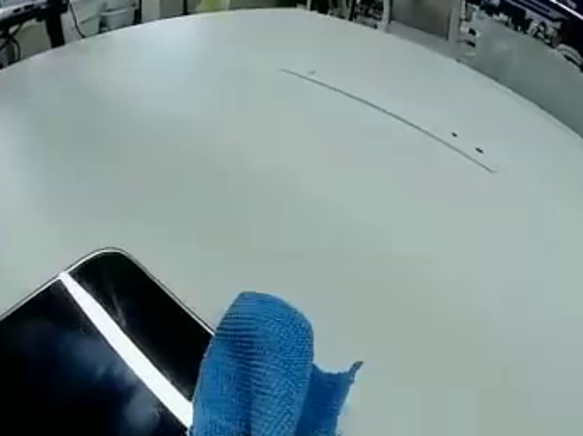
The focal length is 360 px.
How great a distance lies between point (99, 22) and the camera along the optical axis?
3.725m

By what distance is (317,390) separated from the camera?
4.28 inches

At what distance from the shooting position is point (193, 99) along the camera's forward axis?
339 millimetres

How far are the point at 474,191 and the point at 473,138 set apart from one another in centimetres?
13.4

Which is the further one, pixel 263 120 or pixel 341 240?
pixel 263 120

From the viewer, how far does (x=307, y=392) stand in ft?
0.354

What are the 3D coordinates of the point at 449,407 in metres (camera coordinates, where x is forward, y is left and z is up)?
(0.138, -0.076, -0.083)

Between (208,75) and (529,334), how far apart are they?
0.403 meters

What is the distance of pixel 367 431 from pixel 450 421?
4.3cm

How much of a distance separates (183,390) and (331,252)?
0.111 metres

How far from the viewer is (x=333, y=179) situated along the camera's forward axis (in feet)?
0.843

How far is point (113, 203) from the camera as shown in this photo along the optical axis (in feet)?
0.676

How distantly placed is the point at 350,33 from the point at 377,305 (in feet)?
2.503

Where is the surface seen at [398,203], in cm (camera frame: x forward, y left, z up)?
(25.0, -7.6, 1.2)

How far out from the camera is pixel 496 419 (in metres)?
0.135

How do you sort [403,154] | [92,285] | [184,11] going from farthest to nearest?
[184,11] > [403,154] > [92,285]

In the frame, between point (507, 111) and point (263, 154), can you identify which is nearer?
point (263, 154)

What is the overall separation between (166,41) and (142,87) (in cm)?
24.0

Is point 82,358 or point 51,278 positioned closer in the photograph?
point 82,358

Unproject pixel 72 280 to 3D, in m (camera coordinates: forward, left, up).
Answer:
(0.153, 0.108, -0.027)

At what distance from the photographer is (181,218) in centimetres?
20.3

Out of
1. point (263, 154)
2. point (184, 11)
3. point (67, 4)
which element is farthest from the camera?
point (184, 11)

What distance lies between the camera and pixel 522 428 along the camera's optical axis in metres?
0.132
